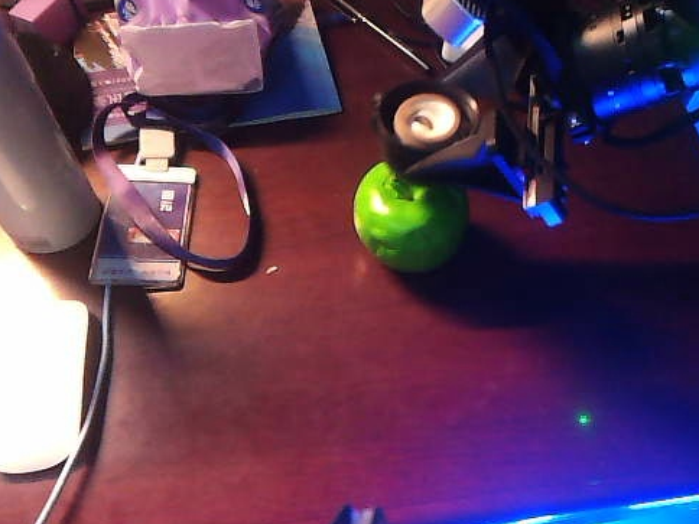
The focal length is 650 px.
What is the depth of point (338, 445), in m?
0.416
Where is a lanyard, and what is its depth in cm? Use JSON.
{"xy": [145, 220], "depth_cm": 48.2}
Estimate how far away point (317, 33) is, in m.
0.600
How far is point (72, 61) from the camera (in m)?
0.536
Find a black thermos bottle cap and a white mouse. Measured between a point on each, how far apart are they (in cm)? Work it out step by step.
Black thermos bottle cap: at (425, 121), depth ≈ 40.2 cm
White mouse: at (31, 383), depth ≈ 40.7 cm
Offset across the image ≈ 29.2 cm
Depth offset = 40.7 - 40.2 = 0.5 cm
Total distance = √(offset across the image² + depth offset²) = √(29.2² + 0.5²) = 29.2 cm
